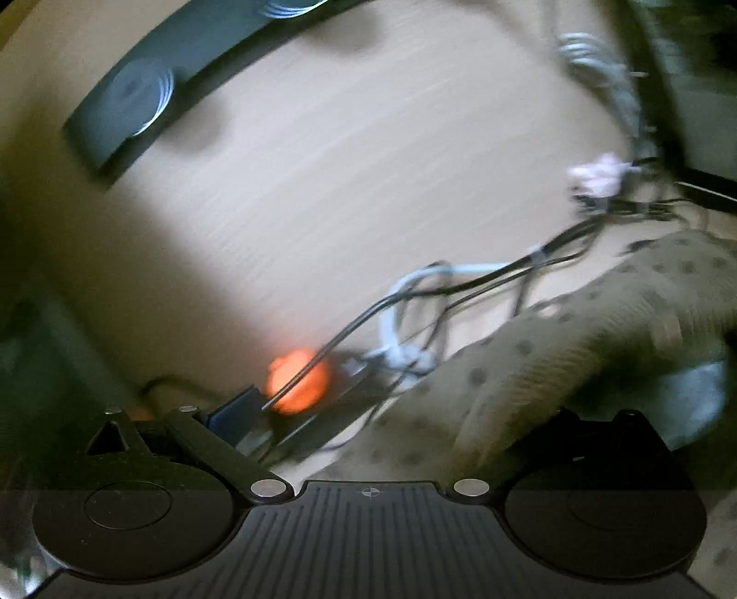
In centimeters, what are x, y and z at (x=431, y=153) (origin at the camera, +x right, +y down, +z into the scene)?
(5.5, -13.9, 29.1)

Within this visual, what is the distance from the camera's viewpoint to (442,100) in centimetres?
27.2

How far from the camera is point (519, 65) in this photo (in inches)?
10.23

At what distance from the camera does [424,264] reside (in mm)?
325

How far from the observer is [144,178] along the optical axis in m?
0.264

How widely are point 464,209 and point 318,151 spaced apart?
0.147 meters

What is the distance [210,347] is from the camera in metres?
0.339

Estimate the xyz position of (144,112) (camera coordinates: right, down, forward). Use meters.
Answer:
(-0.215, -0.182, 0.232)

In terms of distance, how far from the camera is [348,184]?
0.295 m

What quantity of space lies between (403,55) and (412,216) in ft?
0.518

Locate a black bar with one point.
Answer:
[138, 106]

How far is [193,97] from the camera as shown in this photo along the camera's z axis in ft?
0.794

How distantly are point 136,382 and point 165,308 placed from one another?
4.61 inches

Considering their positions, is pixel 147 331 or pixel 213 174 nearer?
pixel 213 174

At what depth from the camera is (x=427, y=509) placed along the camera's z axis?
0.056m

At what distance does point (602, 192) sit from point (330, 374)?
30.3 centimetres

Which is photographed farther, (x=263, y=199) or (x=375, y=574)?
(x=263, y=199)
